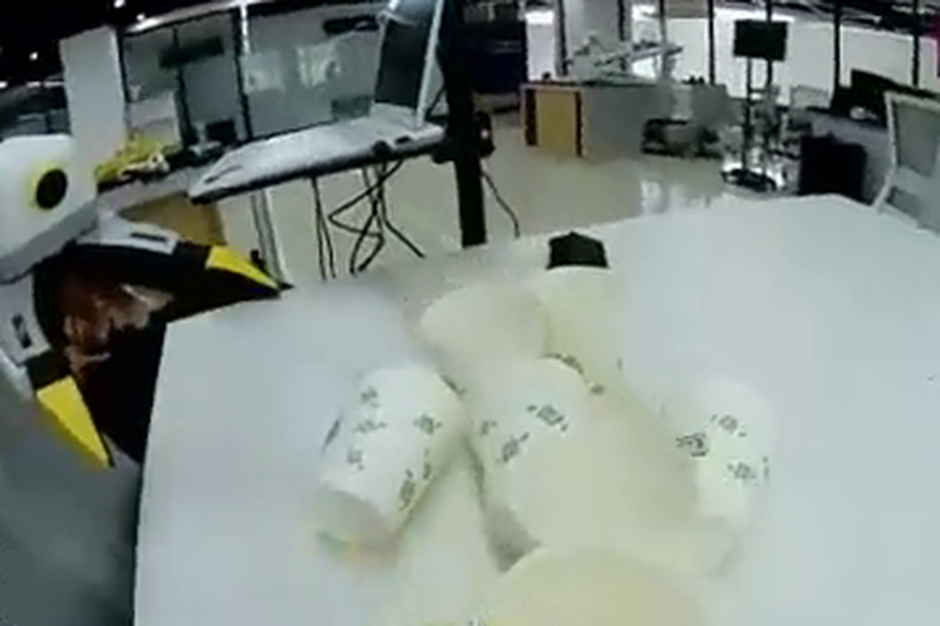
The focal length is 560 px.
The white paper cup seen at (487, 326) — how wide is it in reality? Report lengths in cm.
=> roughly 7.1 cm
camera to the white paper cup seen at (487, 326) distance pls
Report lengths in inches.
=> I'd estimate 12.7 in.
